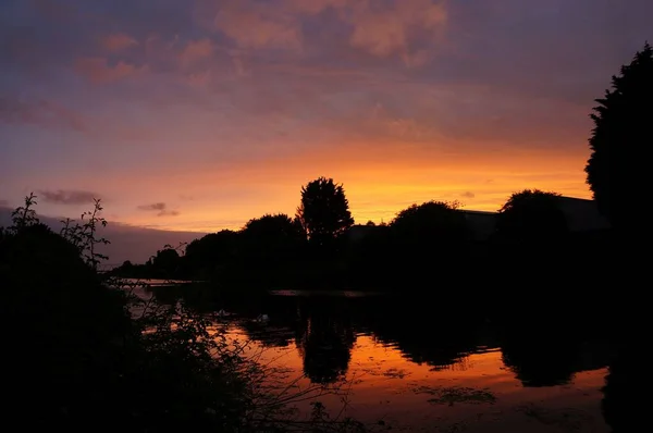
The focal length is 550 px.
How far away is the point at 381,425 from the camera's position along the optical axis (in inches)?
463

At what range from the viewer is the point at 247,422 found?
293 inches

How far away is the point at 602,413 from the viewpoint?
12.2 meters

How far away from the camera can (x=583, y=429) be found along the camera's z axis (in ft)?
36.8

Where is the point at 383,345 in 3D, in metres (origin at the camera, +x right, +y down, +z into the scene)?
(2.40, 5.41, 23.20)

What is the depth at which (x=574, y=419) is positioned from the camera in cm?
1187

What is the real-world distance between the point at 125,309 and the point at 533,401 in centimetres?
1025

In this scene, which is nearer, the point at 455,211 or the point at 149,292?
the point at 149,292

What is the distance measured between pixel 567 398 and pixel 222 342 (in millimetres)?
9189

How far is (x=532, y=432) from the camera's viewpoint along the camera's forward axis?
1123 centimetres

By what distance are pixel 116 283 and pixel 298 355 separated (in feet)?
45.0

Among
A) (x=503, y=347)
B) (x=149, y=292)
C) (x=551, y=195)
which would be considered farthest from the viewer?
(x=551, y=195)

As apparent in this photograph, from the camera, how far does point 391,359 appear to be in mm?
19859

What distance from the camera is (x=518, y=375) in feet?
54.2

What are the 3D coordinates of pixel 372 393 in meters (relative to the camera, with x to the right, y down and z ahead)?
(1.23, 4.72, 14.76)

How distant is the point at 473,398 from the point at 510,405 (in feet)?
3.18

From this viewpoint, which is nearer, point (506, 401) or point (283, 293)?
point (506, 401)

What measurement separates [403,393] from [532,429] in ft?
13.1

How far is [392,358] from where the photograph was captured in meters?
20.1

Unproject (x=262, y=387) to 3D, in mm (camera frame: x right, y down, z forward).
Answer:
(-1466, 3948, 12742)

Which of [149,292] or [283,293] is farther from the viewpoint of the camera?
[283,293]

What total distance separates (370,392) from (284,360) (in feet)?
18.3

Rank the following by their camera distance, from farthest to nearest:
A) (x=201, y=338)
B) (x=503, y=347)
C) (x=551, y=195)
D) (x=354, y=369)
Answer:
(x=551, y=195) → (x=503, y=347) → (x=354, y=369) → (x=201, y=338)
